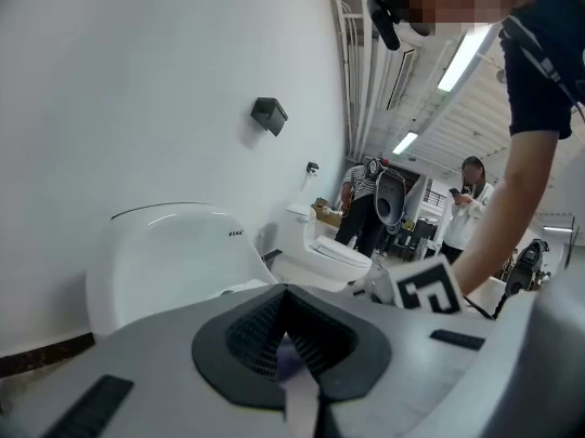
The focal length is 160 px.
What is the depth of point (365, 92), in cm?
204.0
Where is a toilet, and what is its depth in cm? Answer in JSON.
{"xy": [319, 261], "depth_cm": 106.2}
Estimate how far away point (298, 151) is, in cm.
136.8
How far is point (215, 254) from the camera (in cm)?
35.2
